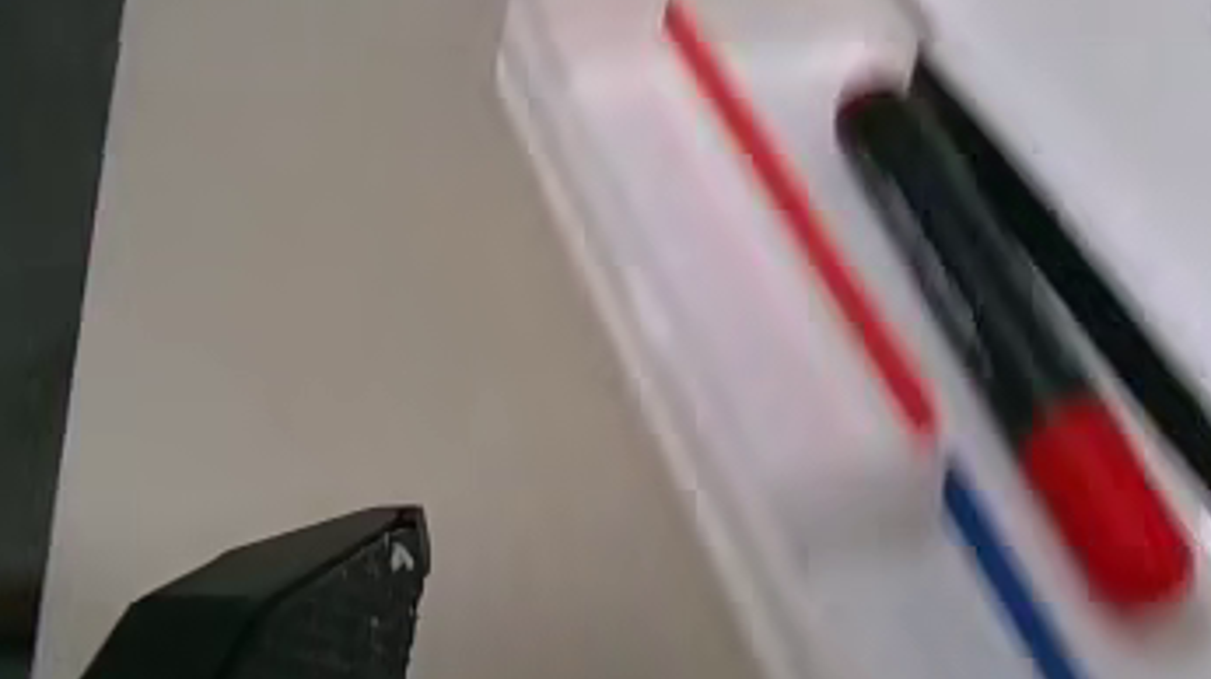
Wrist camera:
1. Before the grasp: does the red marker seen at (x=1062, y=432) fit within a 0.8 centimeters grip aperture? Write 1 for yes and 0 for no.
0
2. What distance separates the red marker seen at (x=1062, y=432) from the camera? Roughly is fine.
About 25 centimeters
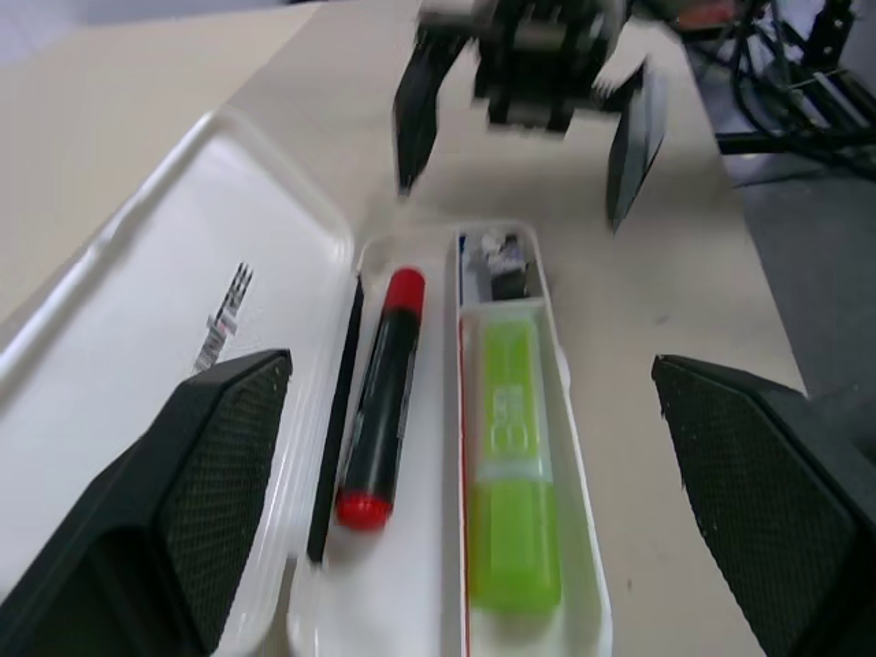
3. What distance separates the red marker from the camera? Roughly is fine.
About 17 centimeters
